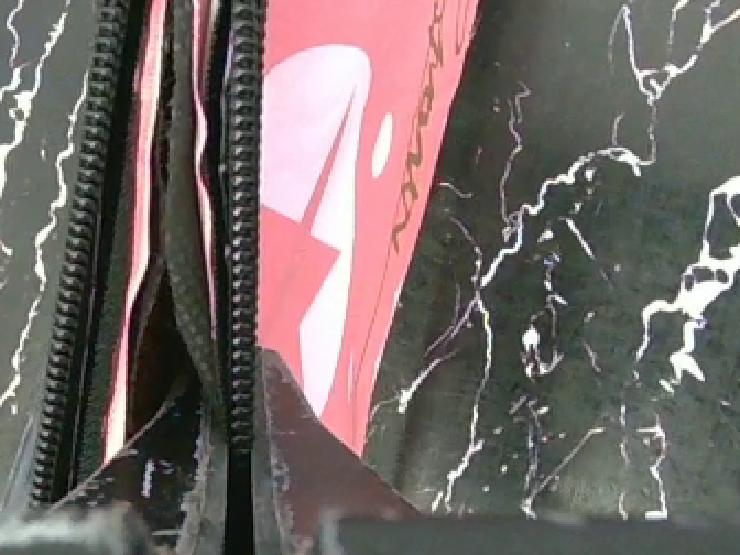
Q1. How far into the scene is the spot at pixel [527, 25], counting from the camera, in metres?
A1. I'd estimate 0.366 metres.

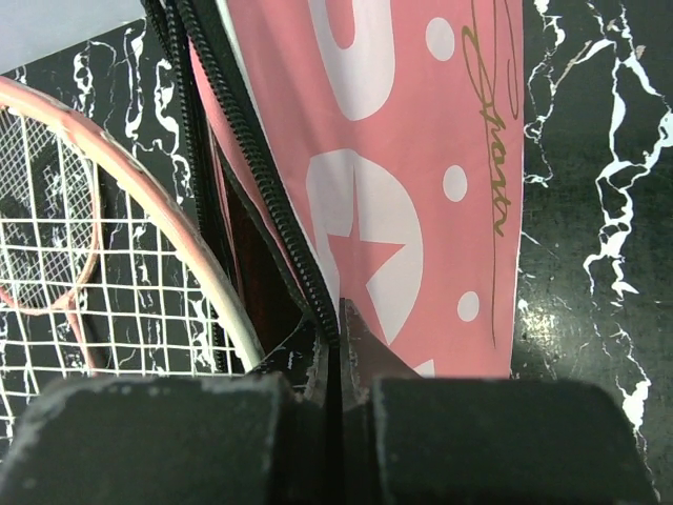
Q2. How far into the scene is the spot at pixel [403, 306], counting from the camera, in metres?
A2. I'd estimate 0.166 metres.

